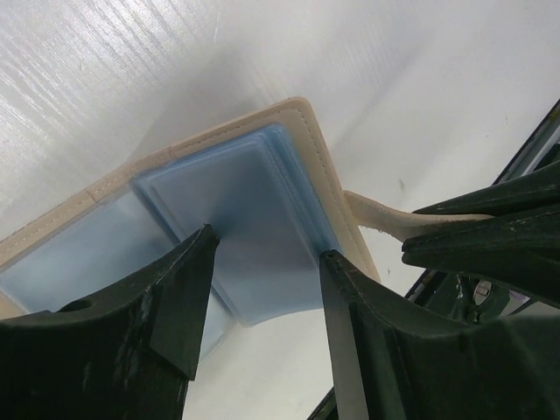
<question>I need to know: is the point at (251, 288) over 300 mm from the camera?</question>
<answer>no</answer>
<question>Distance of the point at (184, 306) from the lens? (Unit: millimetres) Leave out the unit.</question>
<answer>105</answer>
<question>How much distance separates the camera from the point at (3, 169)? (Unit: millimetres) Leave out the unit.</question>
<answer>123</answer>
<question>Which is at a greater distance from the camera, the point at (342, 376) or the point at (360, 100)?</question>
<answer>point at (360, 100)</answer>
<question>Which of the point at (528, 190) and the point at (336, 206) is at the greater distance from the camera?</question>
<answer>point at (336, 206)</answer>
